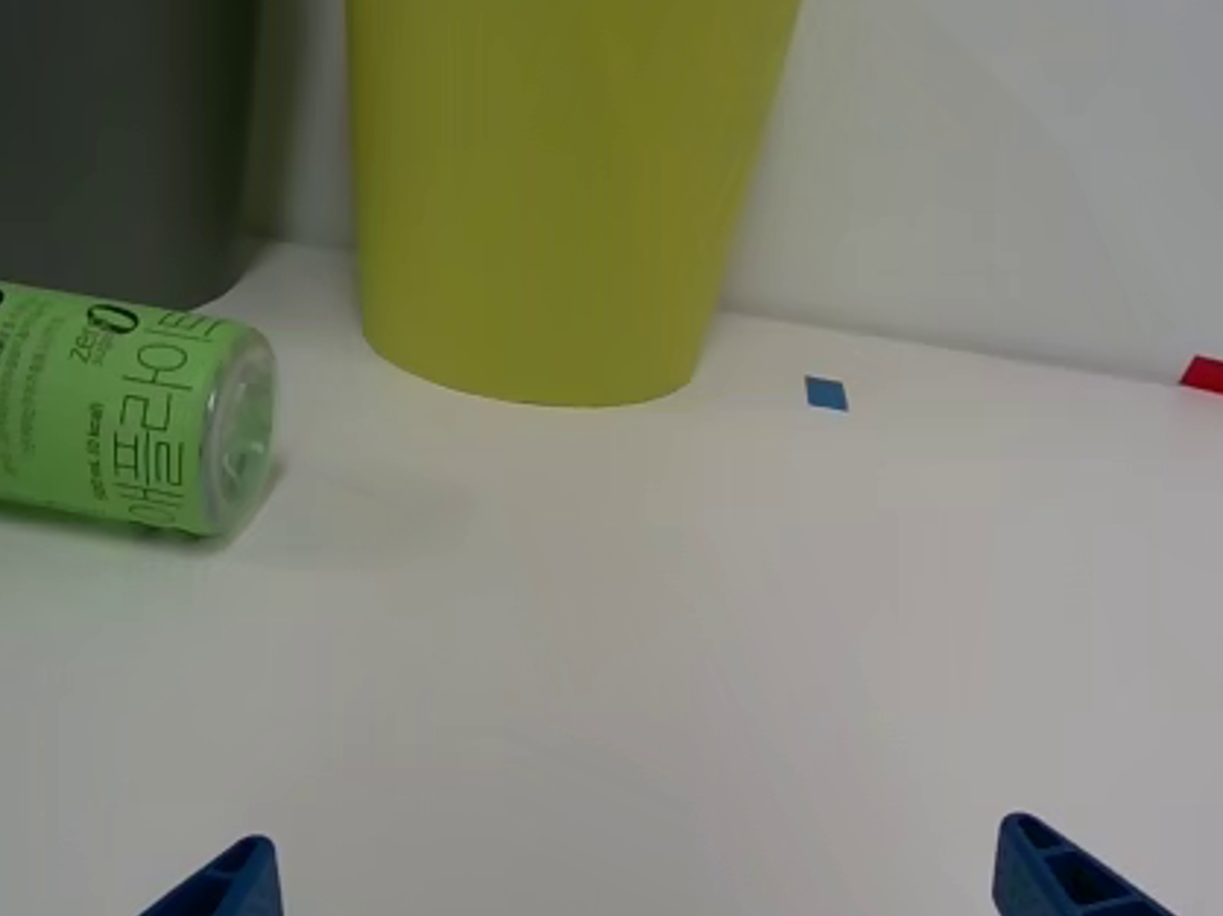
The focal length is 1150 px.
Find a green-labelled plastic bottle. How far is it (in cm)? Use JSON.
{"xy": [21, 396], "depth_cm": 31.0}
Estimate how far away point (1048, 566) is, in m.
0.425
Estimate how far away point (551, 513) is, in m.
0.398
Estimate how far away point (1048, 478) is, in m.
0.500
